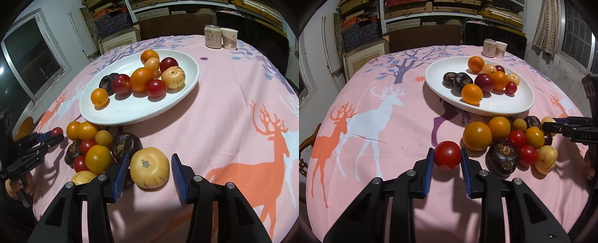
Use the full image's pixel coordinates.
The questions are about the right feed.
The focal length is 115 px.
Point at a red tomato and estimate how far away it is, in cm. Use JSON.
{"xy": [447, 155], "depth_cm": 10.4}
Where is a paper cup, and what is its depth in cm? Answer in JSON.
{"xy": [501, 49], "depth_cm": 44.0}
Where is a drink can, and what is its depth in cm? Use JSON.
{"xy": [489, 47], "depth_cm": 42.5}
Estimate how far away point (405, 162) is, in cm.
13.6
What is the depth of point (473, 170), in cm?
8.1
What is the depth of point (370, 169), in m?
0.12
